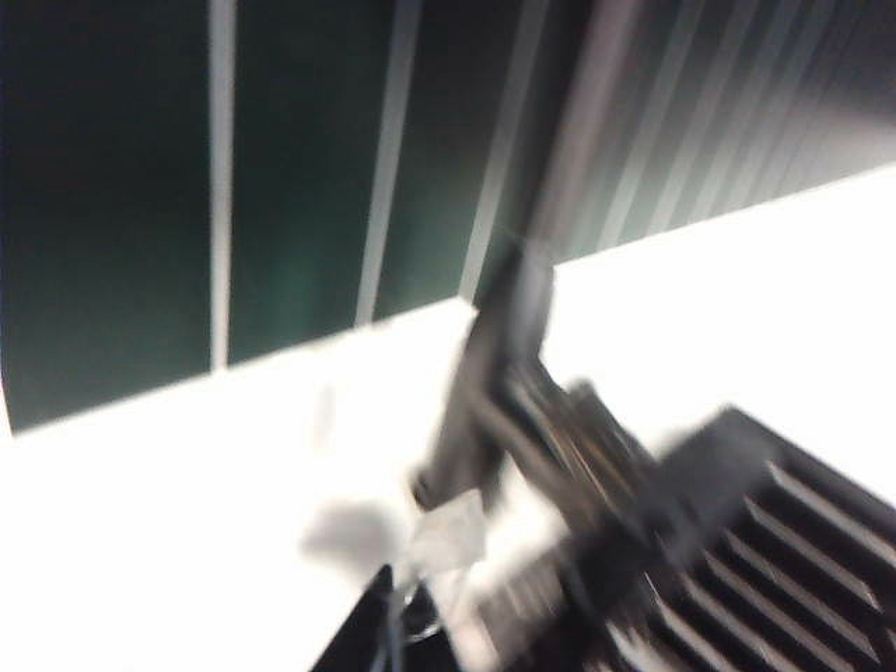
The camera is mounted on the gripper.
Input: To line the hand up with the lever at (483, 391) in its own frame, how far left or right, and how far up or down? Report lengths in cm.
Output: The in-plane displacement from the gripper axis to the lever at (483, 391) amounts to 1.8 cm to the right and 7.1 cm down.
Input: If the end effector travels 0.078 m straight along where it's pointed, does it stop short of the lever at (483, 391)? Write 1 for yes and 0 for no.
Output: 1
